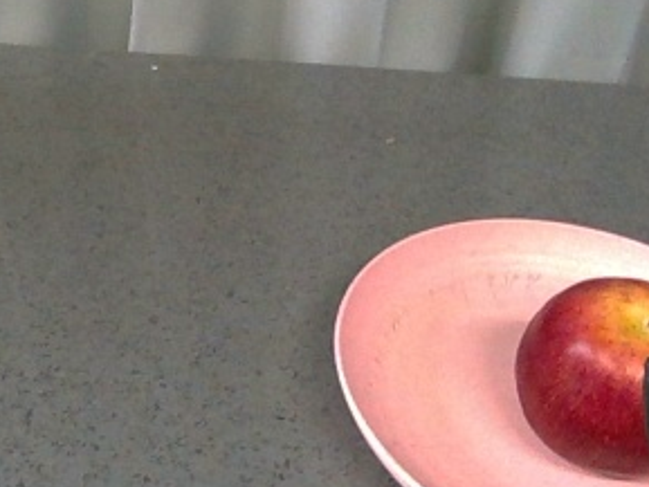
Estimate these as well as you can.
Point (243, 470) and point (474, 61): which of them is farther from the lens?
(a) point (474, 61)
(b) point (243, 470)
(a)
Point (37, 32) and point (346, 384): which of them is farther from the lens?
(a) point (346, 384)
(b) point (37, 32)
(b)
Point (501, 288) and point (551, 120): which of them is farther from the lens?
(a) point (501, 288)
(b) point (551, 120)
(b)
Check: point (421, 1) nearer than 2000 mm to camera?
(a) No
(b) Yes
(b)
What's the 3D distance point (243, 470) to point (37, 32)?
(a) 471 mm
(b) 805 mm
(a)
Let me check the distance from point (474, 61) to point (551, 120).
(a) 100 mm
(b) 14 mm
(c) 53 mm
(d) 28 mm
(a)
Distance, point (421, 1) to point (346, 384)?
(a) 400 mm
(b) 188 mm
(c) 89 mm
(a)
